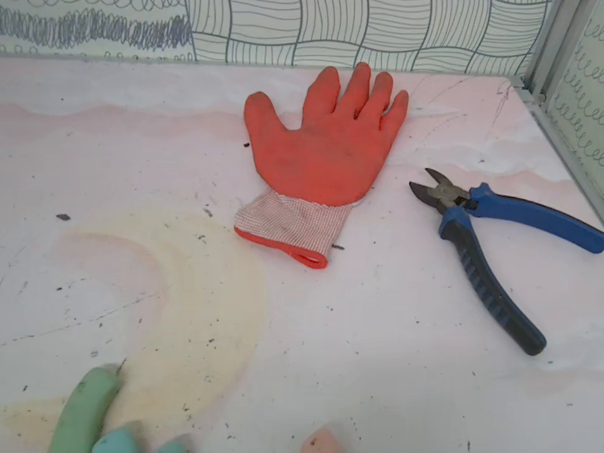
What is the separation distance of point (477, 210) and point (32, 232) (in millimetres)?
302

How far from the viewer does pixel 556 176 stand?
350 millimetres

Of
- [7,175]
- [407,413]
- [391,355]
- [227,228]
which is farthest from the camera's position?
[7,175]

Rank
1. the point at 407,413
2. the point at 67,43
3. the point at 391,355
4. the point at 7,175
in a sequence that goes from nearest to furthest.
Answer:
the point at 407,413, the point at 391,355, the point at 7,175, the point at 67,43

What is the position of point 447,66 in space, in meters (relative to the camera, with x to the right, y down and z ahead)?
(0.173, -0.174, 0.490)

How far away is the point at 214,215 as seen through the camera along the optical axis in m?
0.317

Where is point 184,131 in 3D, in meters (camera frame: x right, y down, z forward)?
(-0.091, -0.071, 0.379)

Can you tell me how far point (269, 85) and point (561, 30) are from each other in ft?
1.075

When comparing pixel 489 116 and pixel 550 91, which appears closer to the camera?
pixel 489 116

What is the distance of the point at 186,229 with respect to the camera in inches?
12.16

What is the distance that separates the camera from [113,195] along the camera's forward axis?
12.96 inches

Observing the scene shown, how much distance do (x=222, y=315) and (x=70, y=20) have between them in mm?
343

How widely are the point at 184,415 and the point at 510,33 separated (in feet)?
1.593

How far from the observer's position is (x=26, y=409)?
230mm

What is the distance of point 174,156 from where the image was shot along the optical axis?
360 millimetres

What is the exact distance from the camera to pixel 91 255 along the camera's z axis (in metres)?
0.294

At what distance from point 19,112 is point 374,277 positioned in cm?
31.0

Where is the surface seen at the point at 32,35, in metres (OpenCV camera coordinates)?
(-0.246, -0.165, 0.468)

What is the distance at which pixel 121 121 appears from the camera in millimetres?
385

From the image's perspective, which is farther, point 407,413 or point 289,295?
point 289,295

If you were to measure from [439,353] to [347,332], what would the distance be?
0.186 feet

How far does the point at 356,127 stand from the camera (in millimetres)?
367
